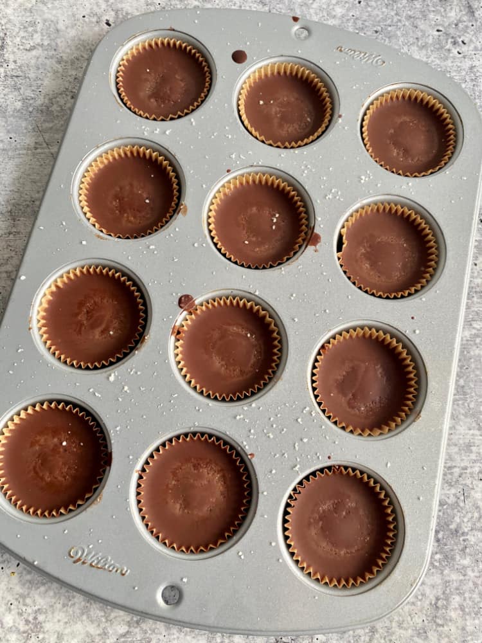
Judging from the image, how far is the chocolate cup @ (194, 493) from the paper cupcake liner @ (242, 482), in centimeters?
2.7 centimeters.
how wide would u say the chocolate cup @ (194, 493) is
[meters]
0.062 meters.
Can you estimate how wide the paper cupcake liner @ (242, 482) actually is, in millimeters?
65 millimeters.
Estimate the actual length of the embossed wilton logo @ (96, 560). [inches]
1.3 inches.
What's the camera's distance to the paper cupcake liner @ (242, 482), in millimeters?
433 millimeters.
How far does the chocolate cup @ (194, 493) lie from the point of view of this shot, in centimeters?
43.1 centimeters.
